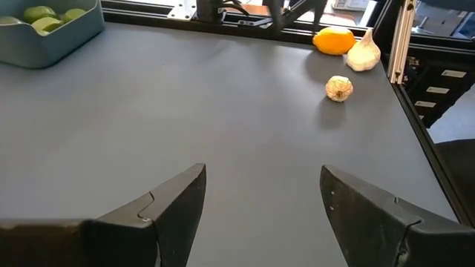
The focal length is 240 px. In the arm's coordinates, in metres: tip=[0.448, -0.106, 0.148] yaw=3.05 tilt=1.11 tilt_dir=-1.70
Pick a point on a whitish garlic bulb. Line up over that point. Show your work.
Whitish garlic bulb: at (338, 87)
Spot straight below the gripper: below the image
Error right in the image ~ 0.147 m
Error up in the image ~ 0.243 m
Image right, in the arm's axes = (cos(yaw), sin(yaw)) = (cos(3.05), sin(3.05)) = (-0.996, 0.091)
Image up, in the arm's axes = (-sin(yaw), cos(yaw)) = (-0.091, -0.996)
Move = error right * image right + error up * image up = 0.147 * (-0.996, 0.091) + 0.243 * (-0.091, -0.996) = (-0.169, -0.229) m
Goal = tip + move = (0.448, -0.106) + (-0.169, -0.229) = (0.279, -0.335) m
Distance to move = sqrt((-0.169)**2 + (-0.229)**2) = 0.285 m
Lined up before moving (within 0.02 m)? 0.285 >= 0.02, so no
